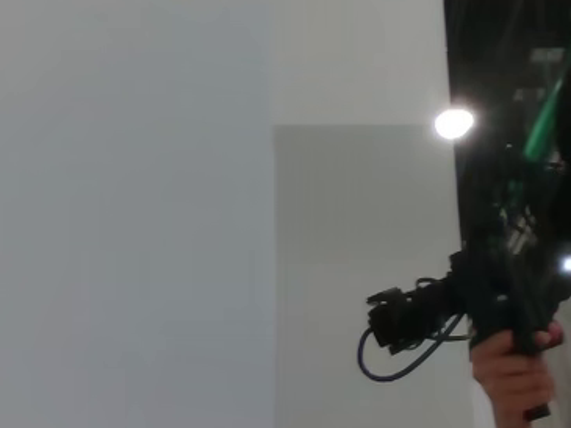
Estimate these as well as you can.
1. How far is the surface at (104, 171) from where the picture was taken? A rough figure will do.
95 cm
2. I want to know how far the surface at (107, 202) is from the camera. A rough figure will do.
93 cm
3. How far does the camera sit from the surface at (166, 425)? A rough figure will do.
84 cm
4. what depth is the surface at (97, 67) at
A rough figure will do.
100 cm
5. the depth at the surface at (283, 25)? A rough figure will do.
222 cm
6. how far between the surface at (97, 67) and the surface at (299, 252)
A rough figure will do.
103 cm
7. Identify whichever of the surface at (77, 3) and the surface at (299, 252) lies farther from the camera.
the surface at (299, 252)
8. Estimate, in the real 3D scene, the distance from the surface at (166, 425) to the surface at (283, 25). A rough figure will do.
152 cm
